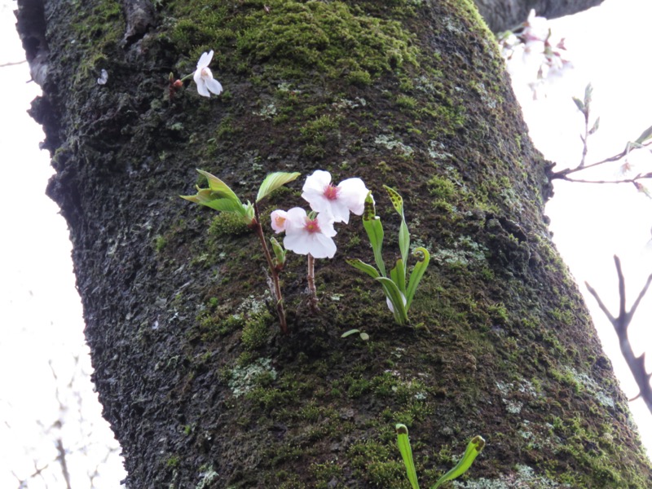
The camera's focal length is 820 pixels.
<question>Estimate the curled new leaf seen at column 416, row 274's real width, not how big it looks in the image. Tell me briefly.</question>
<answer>6 mm, roughly.</answer>
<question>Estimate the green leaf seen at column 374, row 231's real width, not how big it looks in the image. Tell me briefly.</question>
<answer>9 mm, roughly.</answer>
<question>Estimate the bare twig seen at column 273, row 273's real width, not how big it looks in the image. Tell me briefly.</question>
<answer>4 mm, roughly.</answer>
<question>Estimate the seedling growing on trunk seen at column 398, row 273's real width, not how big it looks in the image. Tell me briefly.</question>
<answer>43 mm, roughly.</answer>
